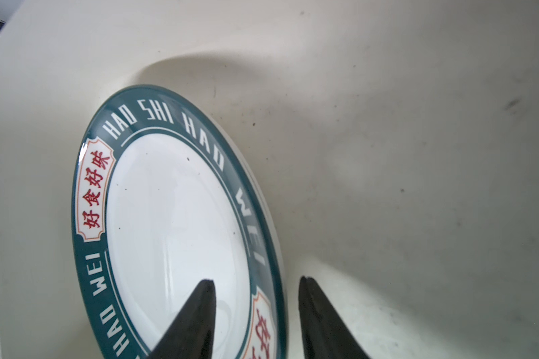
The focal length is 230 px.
[request] In 3D, how far are the fingertips from the green-rimmed plate located at <177, 211>?
[reply] 7.2 centimeters
